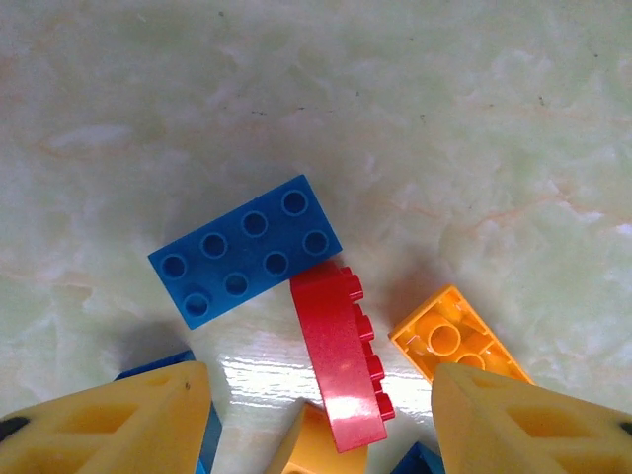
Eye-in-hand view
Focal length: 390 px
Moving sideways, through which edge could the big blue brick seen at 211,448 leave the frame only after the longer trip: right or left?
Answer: right
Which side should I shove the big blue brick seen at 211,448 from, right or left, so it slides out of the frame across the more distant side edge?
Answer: left
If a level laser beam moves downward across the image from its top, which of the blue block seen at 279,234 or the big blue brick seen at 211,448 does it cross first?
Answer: the blue block
